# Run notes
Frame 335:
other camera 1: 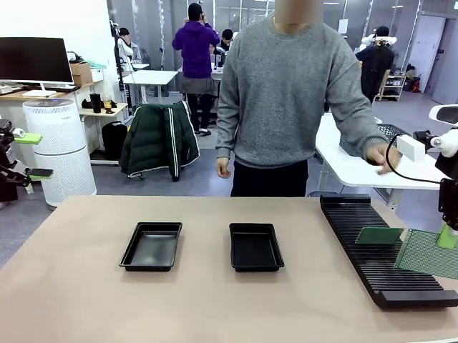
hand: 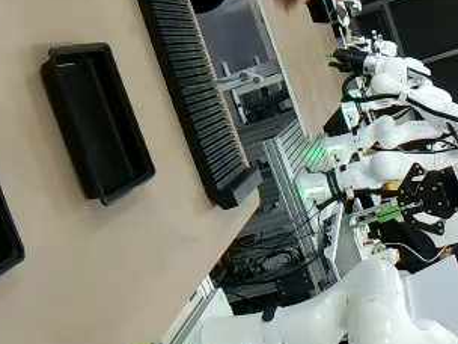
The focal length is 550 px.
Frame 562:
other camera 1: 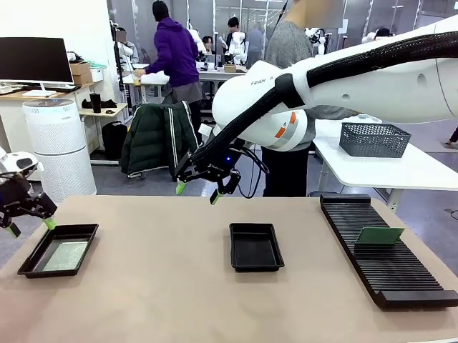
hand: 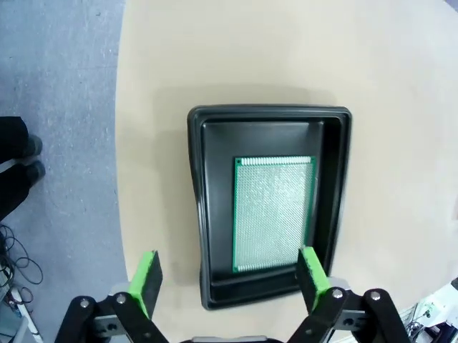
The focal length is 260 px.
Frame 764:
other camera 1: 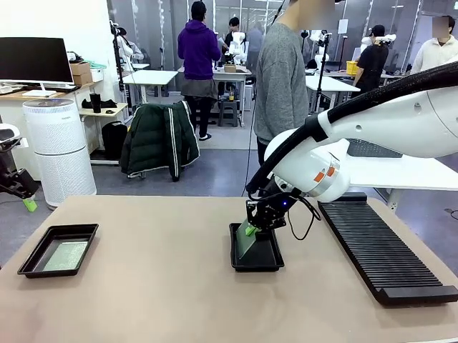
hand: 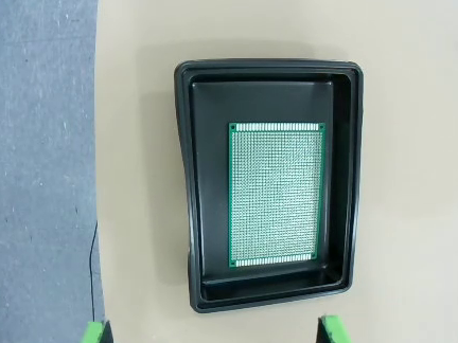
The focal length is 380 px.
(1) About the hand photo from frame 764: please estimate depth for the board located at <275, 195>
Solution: 30.8 centimeters.
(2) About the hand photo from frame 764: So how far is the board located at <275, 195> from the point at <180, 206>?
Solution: 7.7 centimeters.
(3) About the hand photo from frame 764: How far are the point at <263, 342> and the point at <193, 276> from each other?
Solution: 12.0 centimeters.
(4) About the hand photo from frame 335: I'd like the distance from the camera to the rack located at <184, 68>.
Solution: 95.9 centimeters.
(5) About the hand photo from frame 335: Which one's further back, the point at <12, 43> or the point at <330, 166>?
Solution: The point at <330, 166>.
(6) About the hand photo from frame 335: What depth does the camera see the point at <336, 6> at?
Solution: 345.4 centimeters.
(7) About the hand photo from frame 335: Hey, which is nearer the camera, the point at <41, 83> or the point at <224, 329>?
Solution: The point at <41, 83>.
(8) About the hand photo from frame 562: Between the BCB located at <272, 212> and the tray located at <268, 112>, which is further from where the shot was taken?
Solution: The BCB.
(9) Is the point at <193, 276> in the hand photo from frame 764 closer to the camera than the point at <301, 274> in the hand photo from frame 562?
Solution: No.
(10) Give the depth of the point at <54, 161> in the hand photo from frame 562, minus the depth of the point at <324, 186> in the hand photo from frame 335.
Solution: -131.0 centimeters.
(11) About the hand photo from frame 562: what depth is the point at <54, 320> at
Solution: 112.2 centimeters.
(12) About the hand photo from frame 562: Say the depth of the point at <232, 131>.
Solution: 21.1 centimeters.
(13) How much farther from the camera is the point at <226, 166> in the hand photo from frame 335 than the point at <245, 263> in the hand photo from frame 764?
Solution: 70.4 centimeters.
